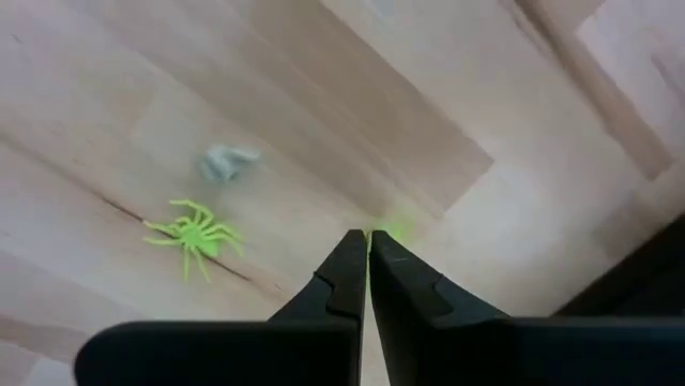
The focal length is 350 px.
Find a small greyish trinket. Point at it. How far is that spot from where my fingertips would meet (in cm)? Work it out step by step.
Where the fingertips would meet: pixel (374, 251), depth ≈ 10.9 cm
Small greyish trinket: pixel (227, 161), depth ≈ 11.6 cm
Forward = object depth - fingertip depth = 11.6 - 10.9 = 0.7 cm
Right of the fingertips ≈ -4.8 cm
Down from the fingertips ≈ -2.9 cm
Straight-line distance = √(forward² + right² + down²) = √(0.7² + (-4.8)² + (-2.9)²) = 5.7 cm
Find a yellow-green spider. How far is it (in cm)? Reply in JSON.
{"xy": [194, 235], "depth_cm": 12.6}
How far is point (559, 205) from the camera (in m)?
0.131
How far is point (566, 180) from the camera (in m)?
0.127
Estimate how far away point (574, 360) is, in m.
0.036
